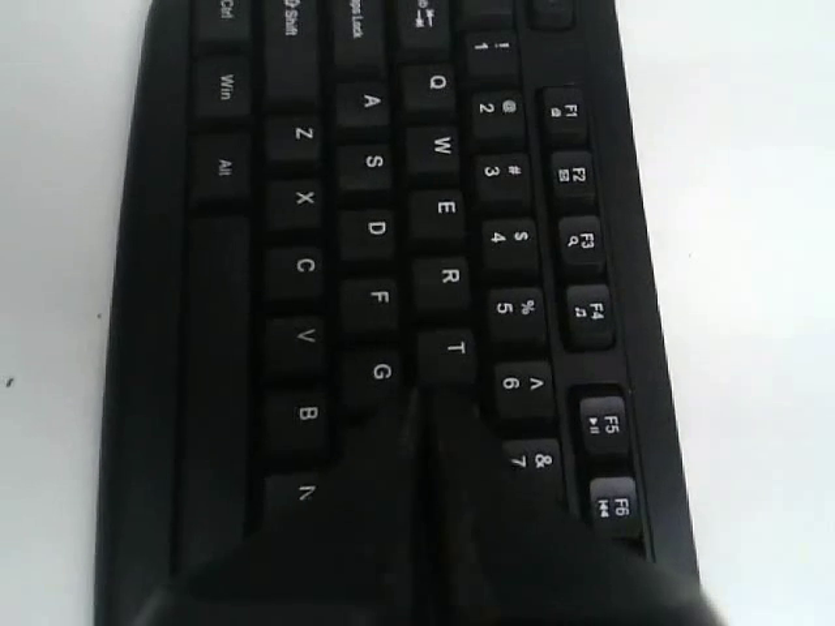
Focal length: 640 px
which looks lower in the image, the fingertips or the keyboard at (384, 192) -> The fingertips are lower in the image.
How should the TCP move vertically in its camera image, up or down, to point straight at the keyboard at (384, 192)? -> For the jaws to point directly at the keyboard, the camera frame direction is up.
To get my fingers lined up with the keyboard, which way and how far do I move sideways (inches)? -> The TCP must translate sideways to align with the keyboard, by 0.4 inches left.
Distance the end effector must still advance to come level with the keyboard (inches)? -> For the fingertips to be even with the keyboard, the arm must advance 2.8 inches.
